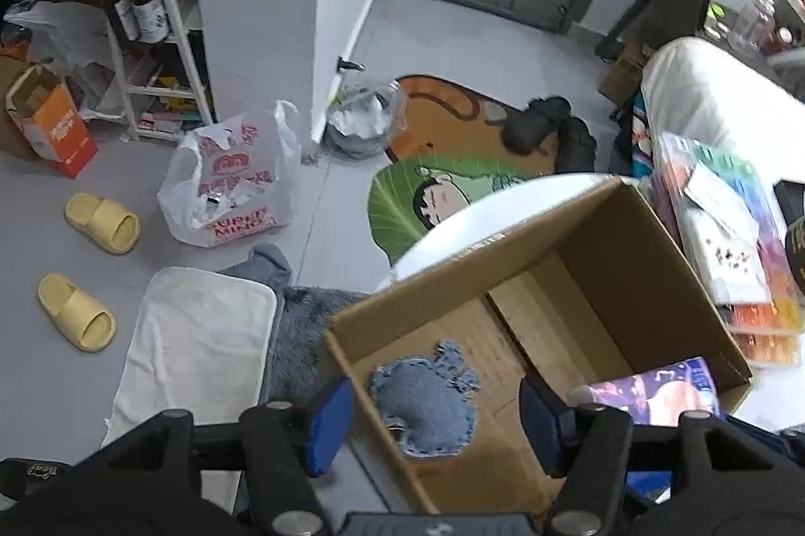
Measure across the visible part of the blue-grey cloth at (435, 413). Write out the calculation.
Physical span: about 6.2 cm
Edge pixels: (412, 357), (453, 455)
Span in pixels = sqrt((453 - 412)^2 + (455 - 357)^2) = 106 px
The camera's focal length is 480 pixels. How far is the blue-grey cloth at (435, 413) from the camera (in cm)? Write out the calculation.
Depth = focal length * physical span / span in pixels = 480 * 6.2 / 106 = 28.1 cm
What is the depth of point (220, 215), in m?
0.840
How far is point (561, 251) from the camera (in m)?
0.344
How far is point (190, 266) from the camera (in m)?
0.979
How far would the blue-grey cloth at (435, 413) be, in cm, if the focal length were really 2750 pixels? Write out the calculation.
Depth = focal length * physical span / span in pixels = 2750 * 6.2 / 106 = 160.8 cm
